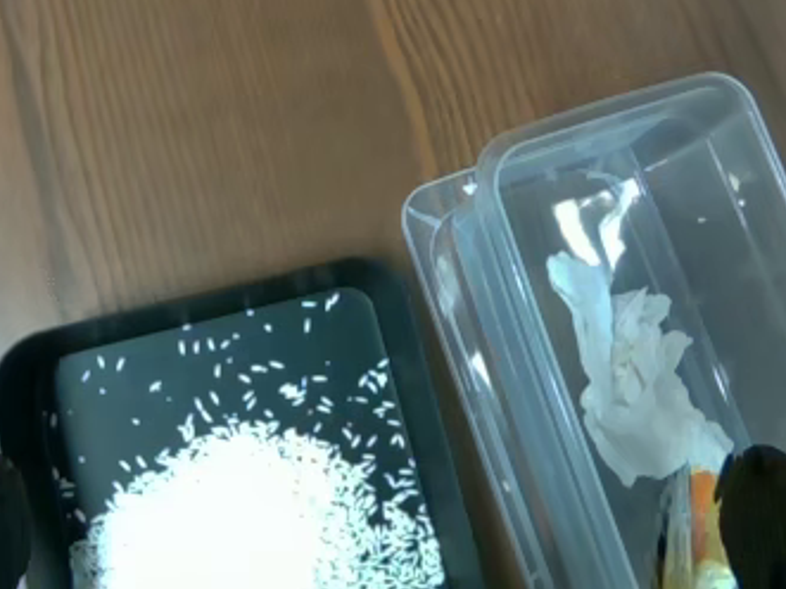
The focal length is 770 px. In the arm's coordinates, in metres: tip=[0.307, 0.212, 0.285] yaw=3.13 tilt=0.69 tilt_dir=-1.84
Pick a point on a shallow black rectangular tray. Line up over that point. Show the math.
Shallow black rectangular tray: pixel (27, 385)
Spot straight below the gripper: (242, 408)
Gap right in the picture ≈ -0.100 m
Gap up in the picture ≈ 0.010 m
Picture right, in the arm's axes = (cos(yaw), sin(yaw)) = (cos(3.13), sin(3.13)) = (-1.000, 0.012)
Picture up, in the arm's axes = (-sin(yaw), cos(yaw)) = (-0.012, -1.000)
Move = gap right × picture right + gap up × picture up = -0.100 × (-1.000, 0.012) + 0.010 × (-0.012, -1.000) = (0.100, -0.011) m
Goal = tip + move = (0.307, 0.212) + (0.100, -0.011) = (0.407, 0.201) m
Length of the move = √(0.100² + (-0.011)²) = 0.101 m
Lined up before moving (within 0.02 m)? 0.101 ≥ 0.02, so no
